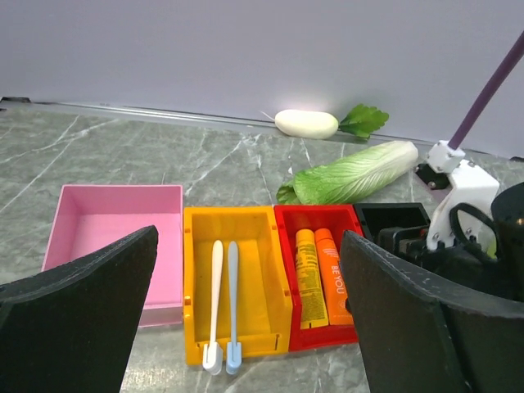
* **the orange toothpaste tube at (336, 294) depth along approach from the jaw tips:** 9.1 cm
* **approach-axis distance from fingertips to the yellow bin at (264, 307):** 8.1 cm
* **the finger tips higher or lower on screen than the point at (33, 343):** higher
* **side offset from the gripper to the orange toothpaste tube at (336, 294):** 10.4 cm to the right
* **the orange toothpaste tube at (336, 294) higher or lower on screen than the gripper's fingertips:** lower
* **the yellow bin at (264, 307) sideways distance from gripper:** 1.0 cm to the right
